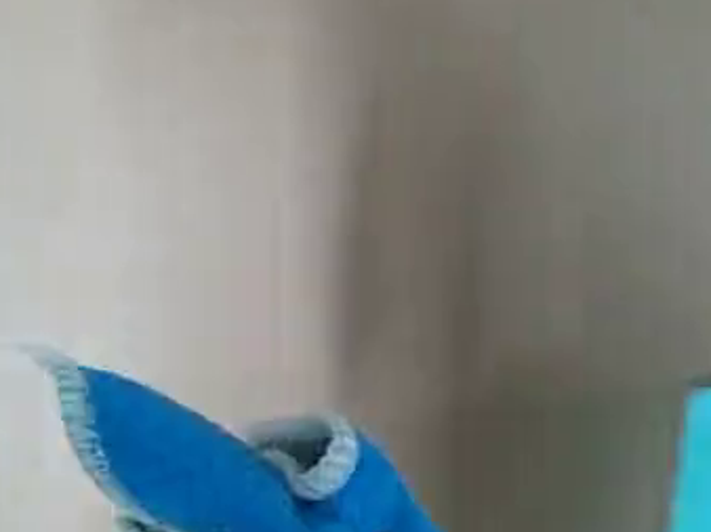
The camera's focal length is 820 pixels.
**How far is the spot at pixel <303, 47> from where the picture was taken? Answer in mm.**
381mm

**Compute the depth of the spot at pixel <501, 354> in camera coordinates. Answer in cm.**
41.4cm

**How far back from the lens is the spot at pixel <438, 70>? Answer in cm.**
38.7cm

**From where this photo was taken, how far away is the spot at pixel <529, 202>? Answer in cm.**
40.1cm

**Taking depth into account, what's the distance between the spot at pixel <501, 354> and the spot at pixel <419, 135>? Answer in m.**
0.118m

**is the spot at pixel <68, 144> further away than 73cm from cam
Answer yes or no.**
No

